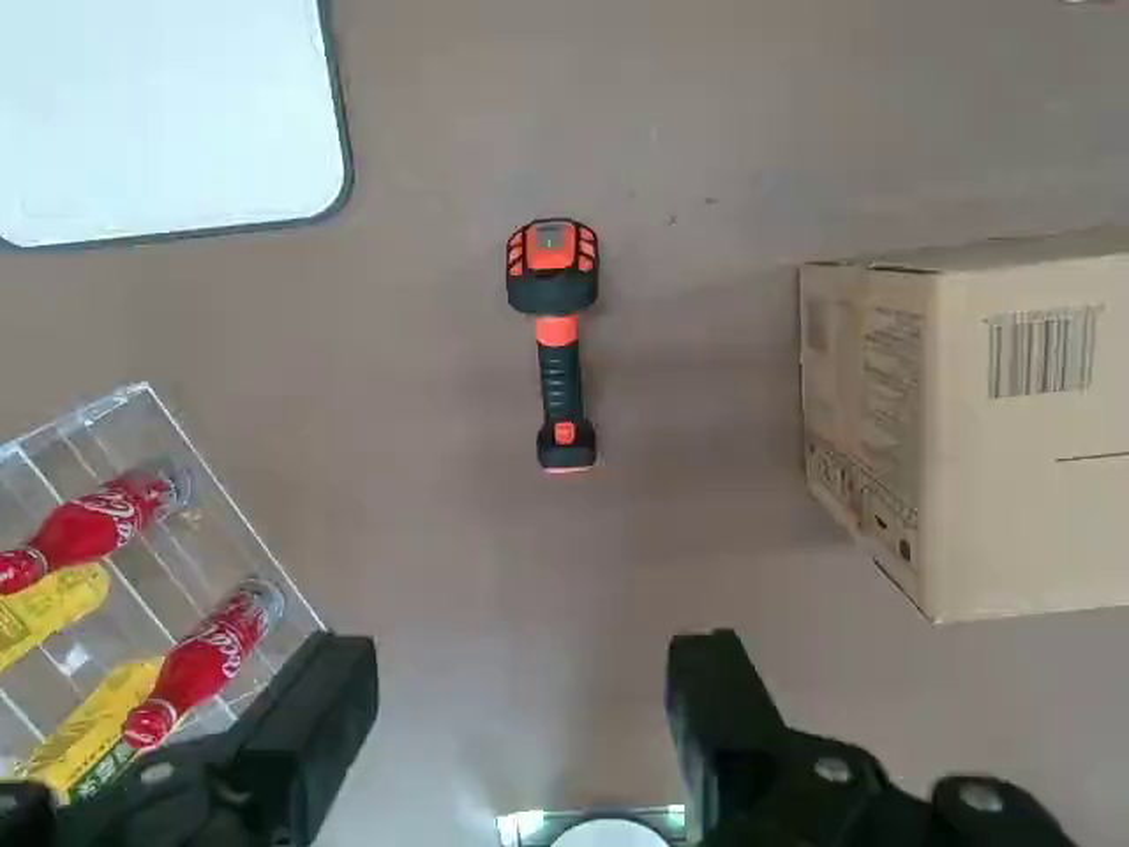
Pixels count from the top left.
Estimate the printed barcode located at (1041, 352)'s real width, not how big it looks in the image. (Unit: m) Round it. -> 0.05m
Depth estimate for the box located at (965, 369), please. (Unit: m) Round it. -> 0.35m
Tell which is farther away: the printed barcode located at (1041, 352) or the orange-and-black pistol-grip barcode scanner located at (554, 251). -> the orange-and-black pistol-grip barcode scanner
